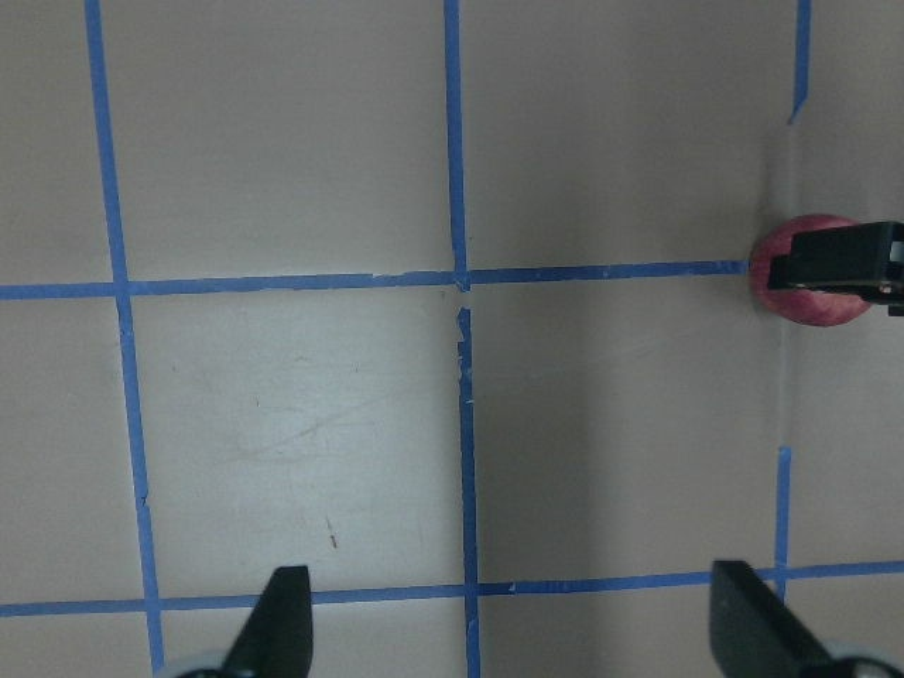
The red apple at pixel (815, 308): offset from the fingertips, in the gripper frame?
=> Right: 21.7 centimetres, then up: 4.9 centimetres, then forward: 27.0 centimetres.
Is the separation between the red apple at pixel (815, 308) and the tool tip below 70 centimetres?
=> Yes.
